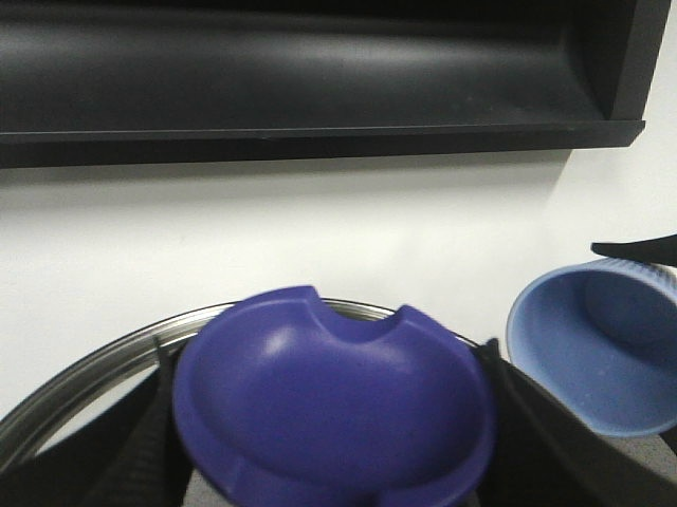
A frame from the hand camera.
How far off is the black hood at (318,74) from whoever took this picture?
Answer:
around 0.381m
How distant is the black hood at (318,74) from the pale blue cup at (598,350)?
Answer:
around 0.256m
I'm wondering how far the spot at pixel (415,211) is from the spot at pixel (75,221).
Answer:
around 0.284m
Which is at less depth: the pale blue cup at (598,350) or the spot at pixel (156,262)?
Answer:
the pale blue cup at (598,350)
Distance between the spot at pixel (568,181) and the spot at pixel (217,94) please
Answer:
around 0.358m
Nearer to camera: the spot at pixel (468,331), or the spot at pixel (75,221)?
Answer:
the spot at pixel (75,221)
